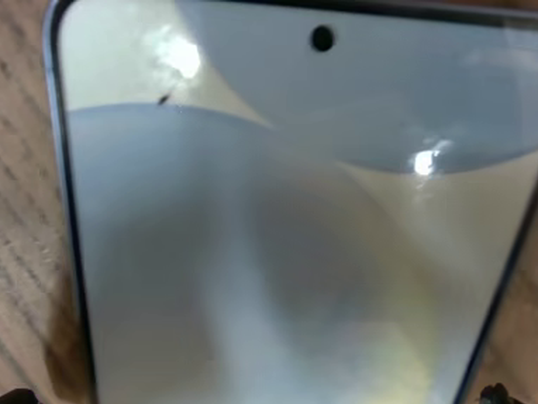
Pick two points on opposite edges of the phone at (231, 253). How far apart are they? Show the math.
Real span ≈ 8.3 cm
Edge pixels: (73, 253), (516, 253)
Apparent span = 516 - 73 = 443 px
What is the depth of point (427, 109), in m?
0.073
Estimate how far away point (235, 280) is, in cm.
8.7
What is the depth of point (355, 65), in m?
0.071
